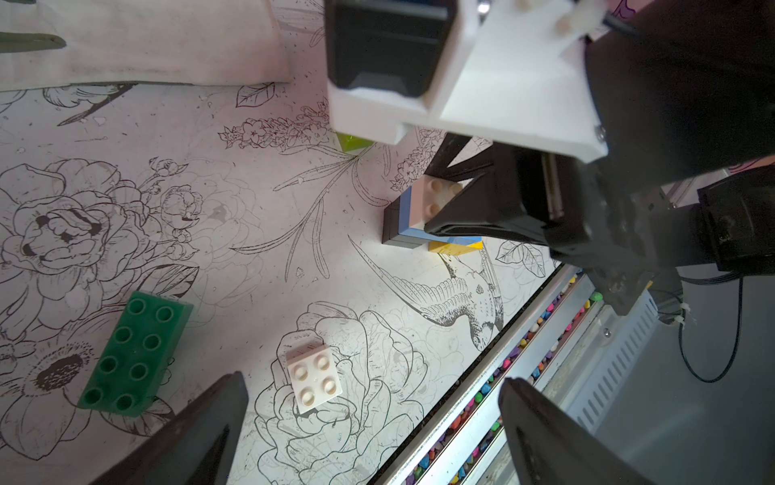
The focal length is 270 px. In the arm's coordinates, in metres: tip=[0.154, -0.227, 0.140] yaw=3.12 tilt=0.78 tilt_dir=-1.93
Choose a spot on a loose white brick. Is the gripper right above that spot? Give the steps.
Loose white brick: at (315, 377)
Where the gripper would land: (327, 353)
Gap right in the image ≈ -0.008 m
Gap up in the image ≈ -0.014 m
Image right, in the arm's axes = (cos(yaw), sin(yaw)) = (cos(3.12), sin(3.12)) = (-1.000, 0.022)
Image up, in the arm's axes = (-sin(yaw), cos(yaw)) = (-0.022, -1.000)
Move = gap right × image right + gap up × image up = -0.008 × (-1.000, 0.022) + (-0.014) × (-0.022, -1.000) = (0.008, 0.014) m
Target = tip + move = (0.154, -0.227) + (0.008, 0.014) = (0.162, -0.213) m
Distance to move = √(0.008² + 0.014²) = 0.016 m
Lined up (within 0.02 m)? 0.016 < 0.02, so yes
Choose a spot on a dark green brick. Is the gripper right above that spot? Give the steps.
Dark green brick: at (134, 353)
Where the gripper would land: (327, 353)
Gap right in the image ≈ -0.115 m
Gap up in the image ≈ 0.005 m
Image right, in the arm's axes = (cos(yaw), sin(yaw)) = (cos(3.12), sin(3.12)) = (-1.000, 0.022)
Image up, in the arm's axes = (-sin(yaw), cos(yaw)) = (-0.022, -1.000)
Move = gap right × image right + gap up × image up = -0.115 × (-1.000, 0.022) + 0.005 × (-0.022, -1.000) = (0.115, -0.008) m
Target = tip + move = (0.154, -0.227) + (0.115, -0.008) = (0.269, -0.235) m
Distance to move = √(0.115² + (-0.008)²) = 0.115 m
Lined up (within 0.02 m)? 0.115 ≥ 0.02, so no
